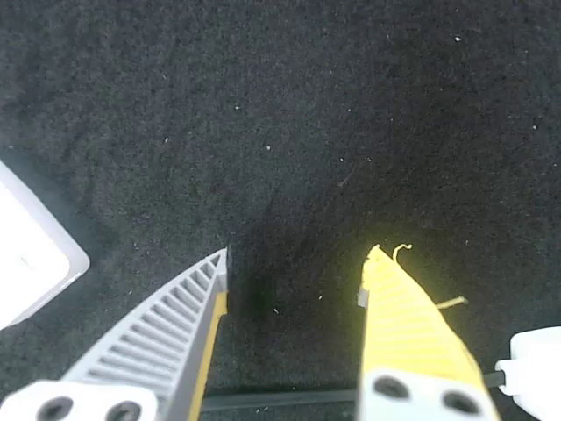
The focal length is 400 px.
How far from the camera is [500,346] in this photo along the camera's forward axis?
15.3 centimetres

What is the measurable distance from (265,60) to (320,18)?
0.091ft

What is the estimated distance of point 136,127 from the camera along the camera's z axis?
0.473 feet

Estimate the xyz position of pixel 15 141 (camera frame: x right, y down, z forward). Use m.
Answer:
(-0.089, -0.022, 0.140)

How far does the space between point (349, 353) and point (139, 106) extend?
0.118 meters

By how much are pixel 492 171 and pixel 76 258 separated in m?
0.155

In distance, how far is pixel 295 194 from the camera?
149 millimetres

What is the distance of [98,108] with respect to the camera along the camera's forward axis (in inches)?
5.63

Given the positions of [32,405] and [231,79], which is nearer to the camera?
[32,405]

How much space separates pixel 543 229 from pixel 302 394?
0.372 ft

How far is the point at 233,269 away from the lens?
0.145 m

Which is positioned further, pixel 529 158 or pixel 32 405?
pixel 529 158

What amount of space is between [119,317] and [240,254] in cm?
4.7

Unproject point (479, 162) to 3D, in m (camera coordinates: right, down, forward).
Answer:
(0.082, -0.017, 0.158)

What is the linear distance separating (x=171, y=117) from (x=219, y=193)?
0.033 meters

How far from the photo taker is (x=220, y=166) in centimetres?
14.7

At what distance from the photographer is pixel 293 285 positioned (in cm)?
14.7

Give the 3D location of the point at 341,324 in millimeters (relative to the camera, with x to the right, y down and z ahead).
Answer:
(26, 44, 147)

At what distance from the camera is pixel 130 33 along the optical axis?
0.146m

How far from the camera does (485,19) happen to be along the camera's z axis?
0.532 feet
